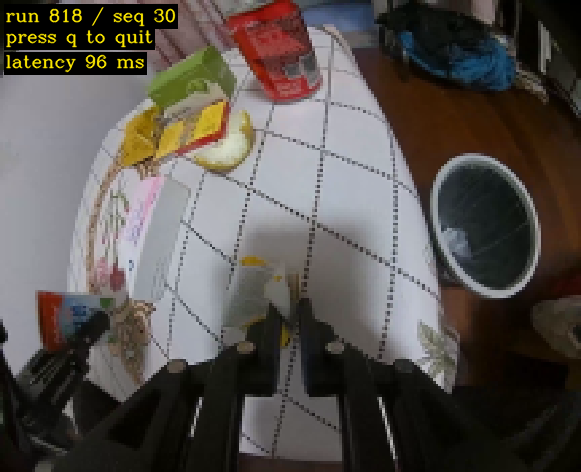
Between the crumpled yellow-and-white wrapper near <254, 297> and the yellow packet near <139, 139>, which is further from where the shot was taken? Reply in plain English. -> That's the yellow packet.
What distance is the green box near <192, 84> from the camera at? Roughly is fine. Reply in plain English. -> Its depth is about 0.19 m.
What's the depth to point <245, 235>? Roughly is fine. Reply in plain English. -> Close to 0.17 m.
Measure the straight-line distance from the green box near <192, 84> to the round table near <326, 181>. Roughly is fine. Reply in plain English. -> Roughly 0.19 m in a straight line.
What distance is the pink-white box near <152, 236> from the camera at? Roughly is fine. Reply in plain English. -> About 0.17 m.
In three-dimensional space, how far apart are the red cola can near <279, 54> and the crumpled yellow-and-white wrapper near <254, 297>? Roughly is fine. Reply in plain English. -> It comes to 0.19 m.
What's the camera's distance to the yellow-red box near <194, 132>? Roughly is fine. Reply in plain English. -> It's 0.21 m away.
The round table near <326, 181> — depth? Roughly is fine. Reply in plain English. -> Close to 0.16 m.
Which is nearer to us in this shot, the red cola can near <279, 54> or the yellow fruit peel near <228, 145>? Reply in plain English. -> The red cola can is closer to the camera.
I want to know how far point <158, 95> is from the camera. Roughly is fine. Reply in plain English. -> Approximately 0.19 m.
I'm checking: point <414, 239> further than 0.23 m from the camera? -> nope
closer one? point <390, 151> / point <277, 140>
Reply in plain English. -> That's point <390, 151>.
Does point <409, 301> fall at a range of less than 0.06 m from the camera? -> nope
